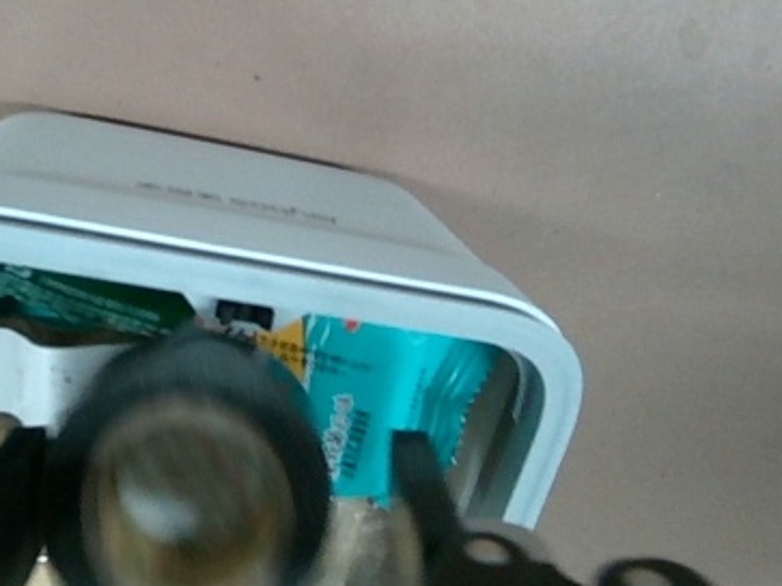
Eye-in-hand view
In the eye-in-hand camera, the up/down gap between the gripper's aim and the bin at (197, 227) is 5 cm up.
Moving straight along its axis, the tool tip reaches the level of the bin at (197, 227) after 1 cm.
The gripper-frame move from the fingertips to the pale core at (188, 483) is 0 cm to the left, 1 cm up and 2 cm back.
